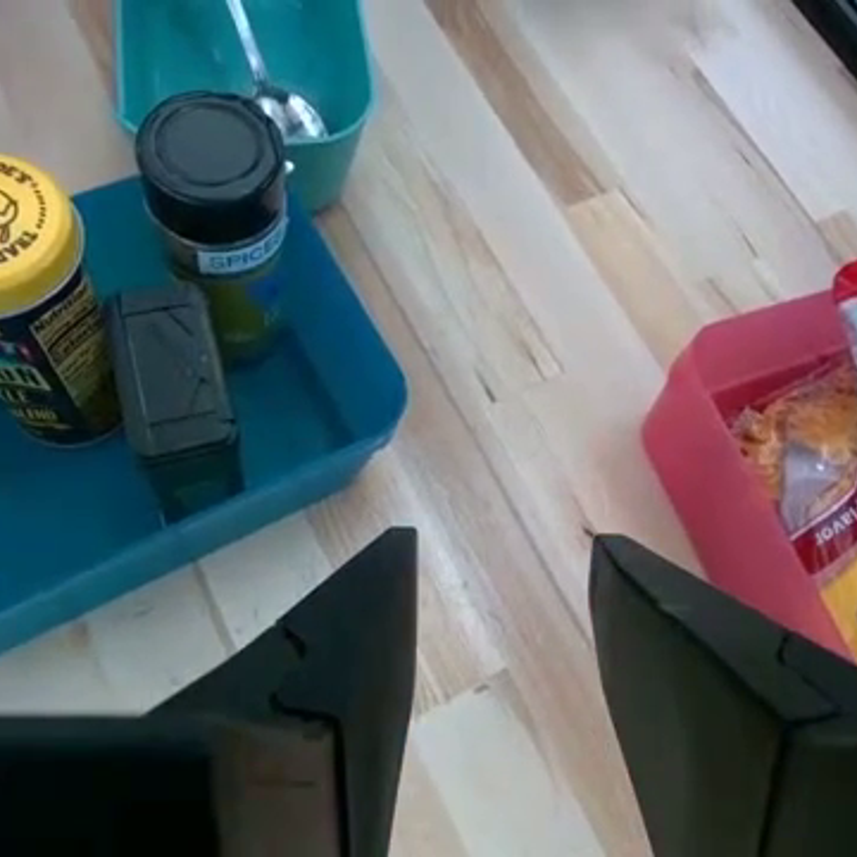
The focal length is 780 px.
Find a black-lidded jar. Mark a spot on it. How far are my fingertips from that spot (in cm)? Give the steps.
Where the fingertips would meet: pixel (510, 562), depth ≈ 10.9 cm
Black-lidded jar: pixel (210, 153), depth ≈ 23.3 cm
Ahead = object depth - fingertip depth = 23.3 - 10.9 = 12.4 cm
Right of the fingertips ≈ -7.8 cm
Down from the fingertips ≈ -10.2 cm
Total distance = √(ahead² + right² + down²) = √(12.4² + (-7.8)² + (-10.2)²) = 17.9 cm
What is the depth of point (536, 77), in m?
0.414
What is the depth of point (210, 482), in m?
0.246
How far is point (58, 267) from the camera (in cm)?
21.2
